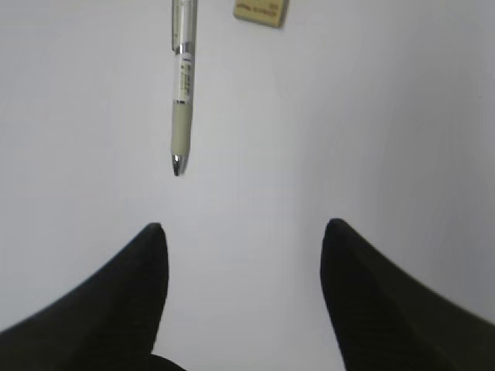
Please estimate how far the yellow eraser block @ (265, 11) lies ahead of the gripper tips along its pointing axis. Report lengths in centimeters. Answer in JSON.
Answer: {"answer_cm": 16.5}
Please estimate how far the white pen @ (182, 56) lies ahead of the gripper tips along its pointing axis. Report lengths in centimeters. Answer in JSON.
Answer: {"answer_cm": 17.5}
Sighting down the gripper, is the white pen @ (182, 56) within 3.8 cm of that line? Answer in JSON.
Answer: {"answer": false}
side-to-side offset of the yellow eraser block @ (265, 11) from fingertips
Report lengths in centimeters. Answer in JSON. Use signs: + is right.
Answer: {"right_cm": 1.6}
